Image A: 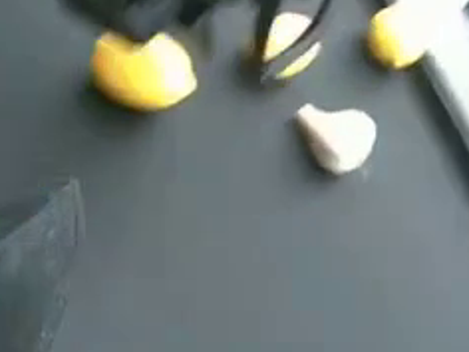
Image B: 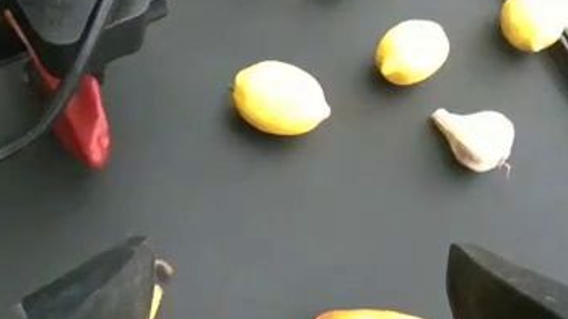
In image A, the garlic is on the right.
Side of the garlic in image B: right.
